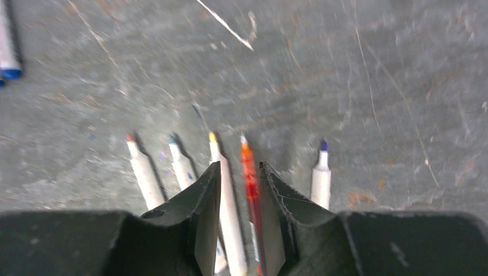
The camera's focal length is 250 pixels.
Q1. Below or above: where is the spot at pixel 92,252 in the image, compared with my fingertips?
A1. The spot at pixel 92,252 appears below the fingertips in the image.

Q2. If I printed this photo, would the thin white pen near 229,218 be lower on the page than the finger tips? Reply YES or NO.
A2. YES.

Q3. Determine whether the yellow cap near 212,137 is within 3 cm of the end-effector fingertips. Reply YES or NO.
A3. NO.

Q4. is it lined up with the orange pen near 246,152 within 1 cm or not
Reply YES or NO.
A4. NO.

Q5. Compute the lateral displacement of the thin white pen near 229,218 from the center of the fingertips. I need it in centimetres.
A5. 0.8 cm to the left, roughly.

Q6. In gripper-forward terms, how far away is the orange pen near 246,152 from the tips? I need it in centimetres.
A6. The orange pen near 246,152: 2.7 cm.

